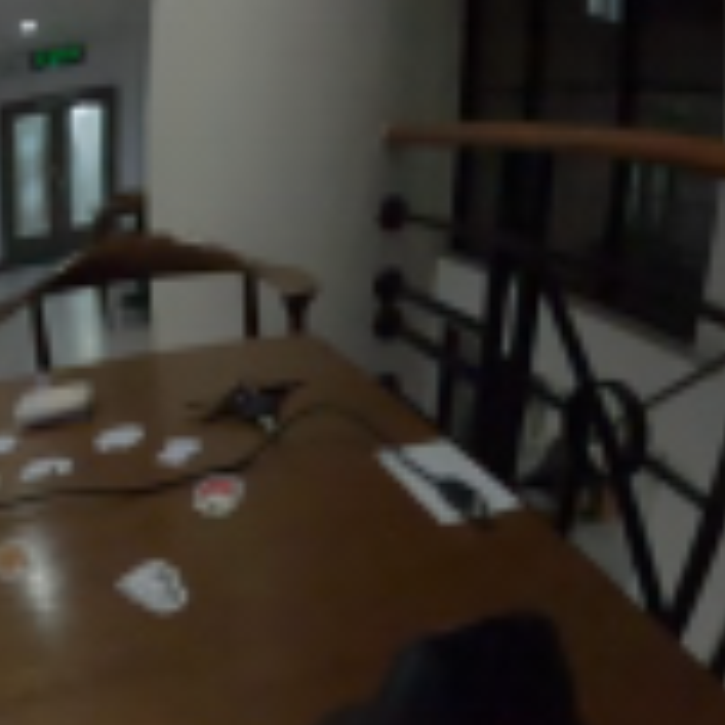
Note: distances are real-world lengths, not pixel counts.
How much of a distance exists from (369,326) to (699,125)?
337.7cm

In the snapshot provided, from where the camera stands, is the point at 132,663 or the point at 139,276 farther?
the point at 139,276

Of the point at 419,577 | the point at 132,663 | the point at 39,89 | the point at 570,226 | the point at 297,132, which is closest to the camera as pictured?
the point at 132,663

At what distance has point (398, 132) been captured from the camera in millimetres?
1422

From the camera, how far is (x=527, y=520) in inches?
14.57

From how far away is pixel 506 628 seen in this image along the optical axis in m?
0.182

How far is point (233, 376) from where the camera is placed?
59.9 cm

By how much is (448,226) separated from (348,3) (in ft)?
2.046

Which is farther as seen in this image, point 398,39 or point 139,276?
point 398,39

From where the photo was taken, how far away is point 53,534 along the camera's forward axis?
0.338 m

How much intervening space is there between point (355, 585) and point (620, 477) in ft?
2.258

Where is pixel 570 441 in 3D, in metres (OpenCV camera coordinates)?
(0.349, 0.121, 1.013)

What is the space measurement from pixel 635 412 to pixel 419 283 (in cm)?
97.3

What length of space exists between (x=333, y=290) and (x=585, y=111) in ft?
12.924

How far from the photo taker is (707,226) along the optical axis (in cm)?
377.4

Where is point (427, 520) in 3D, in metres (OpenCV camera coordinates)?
(0.039, 0.093, 0.366)

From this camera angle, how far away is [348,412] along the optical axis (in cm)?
51.9

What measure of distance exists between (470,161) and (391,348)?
13.158 feet

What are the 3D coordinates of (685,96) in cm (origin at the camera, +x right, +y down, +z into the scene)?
(212.7, -200.8, 364.2)

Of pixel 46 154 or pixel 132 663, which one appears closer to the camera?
pixel 132 663

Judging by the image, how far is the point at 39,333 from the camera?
1.212m

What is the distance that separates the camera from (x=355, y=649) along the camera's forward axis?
260 mm

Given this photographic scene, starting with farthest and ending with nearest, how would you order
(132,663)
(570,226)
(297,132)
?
(570,226) → (297,132) → (132,663)
